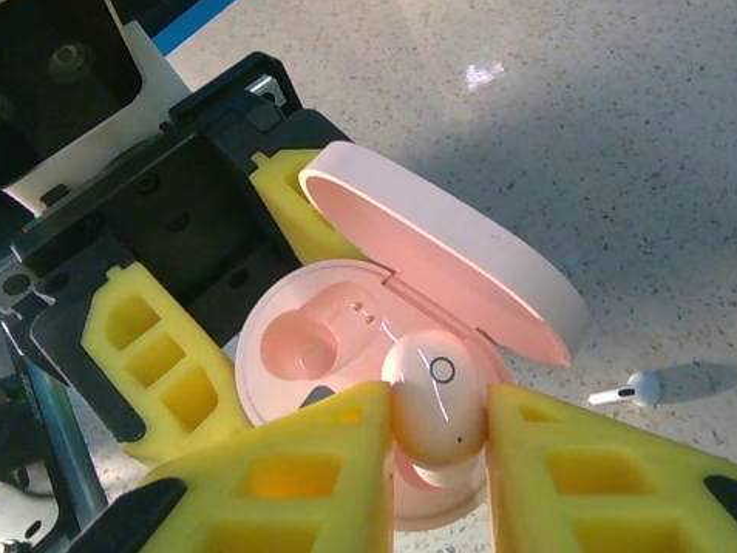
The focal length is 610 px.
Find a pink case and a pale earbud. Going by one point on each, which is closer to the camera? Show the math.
Pink case: at (325, 303), depth ≈ 12.5 cm
Pale earbud: at (438, 391), depth ≈ 8.9 cm
Compare the depths: 8.9 < 12.5
Answer: pale earbud
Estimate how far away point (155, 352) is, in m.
0.126
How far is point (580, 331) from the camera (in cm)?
9.4
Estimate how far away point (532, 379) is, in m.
0.306
